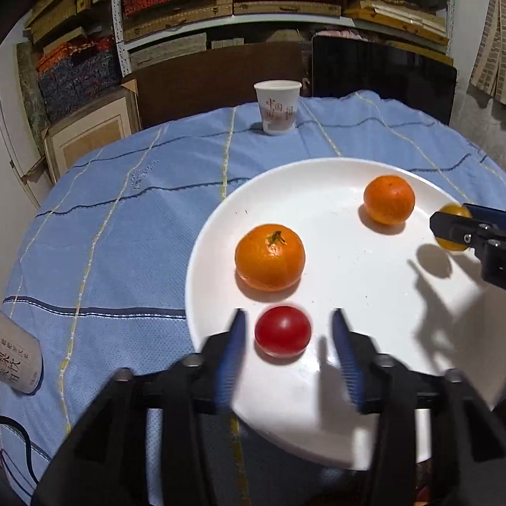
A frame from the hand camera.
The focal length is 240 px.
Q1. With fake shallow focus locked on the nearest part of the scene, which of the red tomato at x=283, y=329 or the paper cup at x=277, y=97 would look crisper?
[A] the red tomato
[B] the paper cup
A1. A

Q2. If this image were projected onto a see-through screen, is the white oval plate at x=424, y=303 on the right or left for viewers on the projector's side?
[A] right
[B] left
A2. A

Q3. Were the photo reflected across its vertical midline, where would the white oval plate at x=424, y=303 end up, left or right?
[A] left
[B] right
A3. A

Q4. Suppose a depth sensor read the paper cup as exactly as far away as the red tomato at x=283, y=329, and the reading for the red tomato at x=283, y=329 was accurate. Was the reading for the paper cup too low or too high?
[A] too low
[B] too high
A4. A

